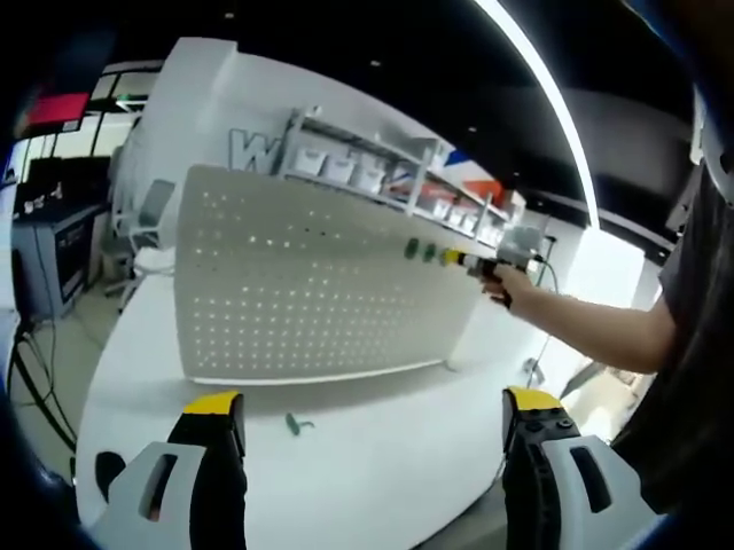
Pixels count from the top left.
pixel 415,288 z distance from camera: 50.7 cm
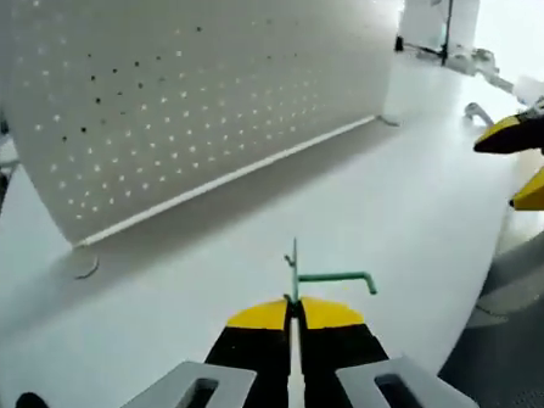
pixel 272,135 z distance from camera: 40.6 cm
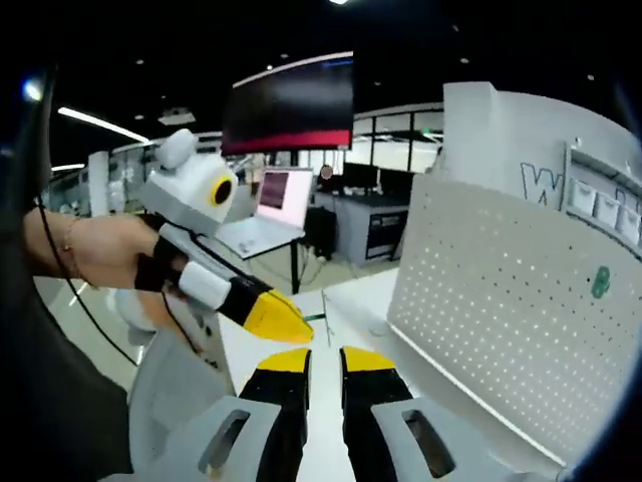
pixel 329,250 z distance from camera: 283.7 cm
